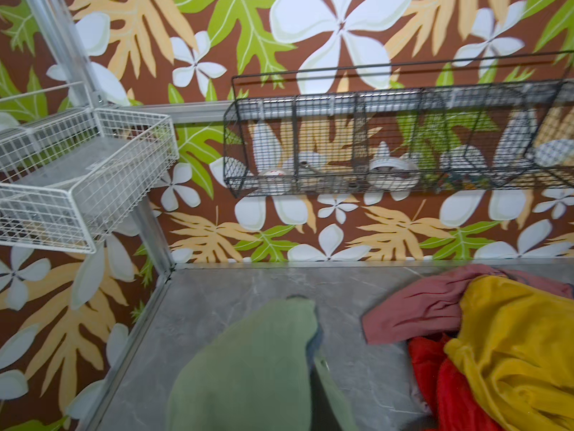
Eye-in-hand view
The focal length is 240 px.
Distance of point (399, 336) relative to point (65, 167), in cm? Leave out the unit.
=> 64
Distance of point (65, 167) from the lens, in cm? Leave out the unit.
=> 36
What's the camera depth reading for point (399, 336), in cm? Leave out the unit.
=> 48
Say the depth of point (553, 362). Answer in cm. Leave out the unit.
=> 34
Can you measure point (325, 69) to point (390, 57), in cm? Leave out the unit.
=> 12
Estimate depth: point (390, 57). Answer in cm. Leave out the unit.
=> 41
